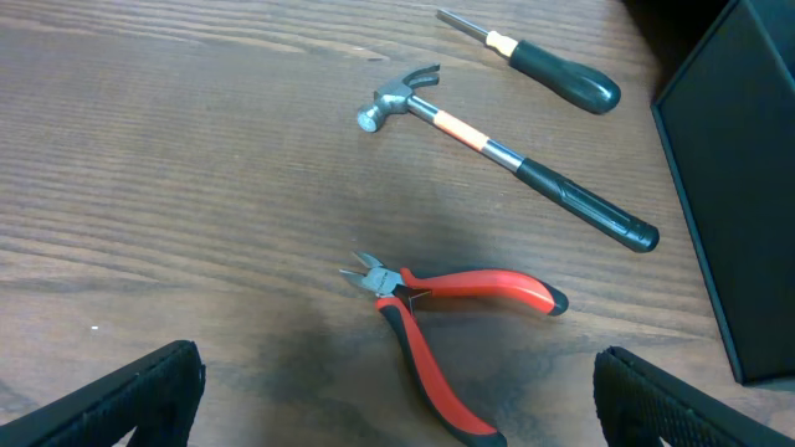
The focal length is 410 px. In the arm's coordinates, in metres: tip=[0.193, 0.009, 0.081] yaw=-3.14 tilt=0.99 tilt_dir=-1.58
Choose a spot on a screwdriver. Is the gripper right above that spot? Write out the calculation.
Screwdriver: at (580, 85)
Where the gripper would land: (393, 410)
Error right in the picture ≈ 0.116 m
Error up in the picture ≈ 0.190 m
Picture right, in the arm's axes = (cos(yaw), sin(yaw)) = (cos(-3.14), sin(-3.14)) = (-1.000, -0.002)
Picture up, in the arm's axes = (-sin(yaw), cos(yaw)) = (0.002, -1.000)
Move = error right · picture right + error up · picture up = 0.116 · (-1.000, -0.002) + 0.190 · (0.002, -1.000) = (-0.116, -0.190) m
Target = tip + move = (0.193, 0.009) + (-0.116, -0.190) = (0.077, -0.181) m
Distance to move = √((-0.116)² + (-0.190)²) = 0.223 m
Lined up (within 0.02 m)? 0.223 ≥ 0.02, so no
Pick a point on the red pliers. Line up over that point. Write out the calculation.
Red pliers: at (395, 286)
Where the gripper would land: (393, 410)
Error right in the picture ≈ 0.000 m
Error up in the picture ≈ 0.054 m
Picture right, in the arm's axes = (cos(yaw), sin(yaw)) = (cos(-3.14), sin(-3.14)) = (-1.000, -0.002)
Picture up, in the arm's axes = (-sin(yaw), cos(yaw)) = (0.002, -1.000)
Move = error right · picture right + error up · picture up = 0.000 · (-1.000, -0.002) + 0.054 · (0.002, -1.000) = (0.000, -0.054) m
Target = tip + move = (0.193, 0.009) + (0.000, -0.054) = (0.193, -0.045) m
Distance to move = √(0.000² + (-0.054)²) = 0.054 m
Lined up to begin with (within 0.02 m)? 0.054 ≥ 0.02, so no
